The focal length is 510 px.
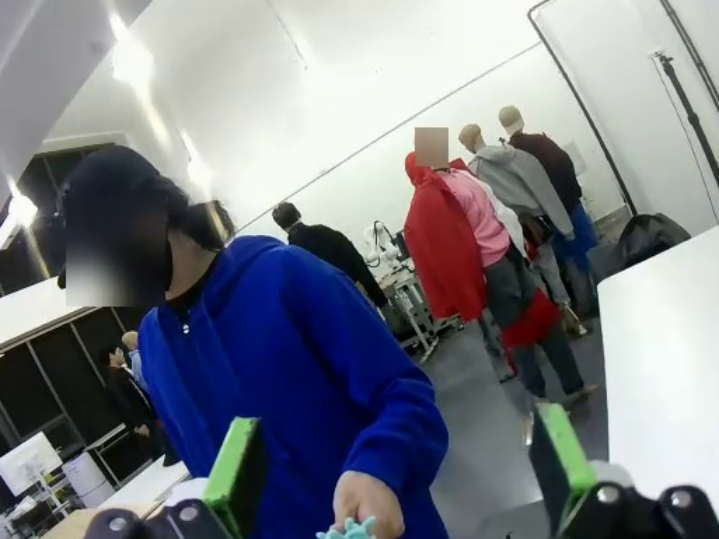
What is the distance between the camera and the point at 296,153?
6291mm

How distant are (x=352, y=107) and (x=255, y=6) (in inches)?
71.08

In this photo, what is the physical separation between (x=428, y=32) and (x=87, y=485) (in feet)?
21.139

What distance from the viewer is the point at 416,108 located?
5.914 meters

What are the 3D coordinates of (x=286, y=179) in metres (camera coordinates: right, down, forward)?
(-0.943, -1.156, 6.423)

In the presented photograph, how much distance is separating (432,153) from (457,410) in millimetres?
1739

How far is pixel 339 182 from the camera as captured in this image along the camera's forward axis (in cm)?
633.1

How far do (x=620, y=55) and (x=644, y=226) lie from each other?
1578 millimetres

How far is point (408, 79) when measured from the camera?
5.818 metres

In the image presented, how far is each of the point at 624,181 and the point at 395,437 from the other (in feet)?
10.482

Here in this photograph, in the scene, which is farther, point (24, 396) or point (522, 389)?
point (24, 396)

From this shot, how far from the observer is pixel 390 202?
6.273 meters

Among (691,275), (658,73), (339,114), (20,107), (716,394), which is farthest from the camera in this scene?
(339,114)

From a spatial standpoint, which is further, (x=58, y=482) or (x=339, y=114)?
(x=339, y=114)

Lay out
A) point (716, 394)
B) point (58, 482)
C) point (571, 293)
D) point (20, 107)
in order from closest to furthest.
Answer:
point (716, 394) → point (20, 107) → point (571, 293) → point (58, 482)

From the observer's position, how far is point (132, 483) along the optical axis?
2.276 m

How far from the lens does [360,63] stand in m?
5.802

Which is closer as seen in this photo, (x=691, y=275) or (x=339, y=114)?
(x=691, y=275)

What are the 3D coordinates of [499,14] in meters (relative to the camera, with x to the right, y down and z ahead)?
(1.643, -3.038, 5.327)

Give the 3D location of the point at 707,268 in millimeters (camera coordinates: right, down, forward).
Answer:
(900, -5, 1095)

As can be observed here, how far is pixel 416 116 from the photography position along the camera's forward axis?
19.835 ft

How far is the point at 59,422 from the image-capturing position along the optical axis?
6.385 metres

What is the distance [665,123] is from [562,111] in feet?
9.075
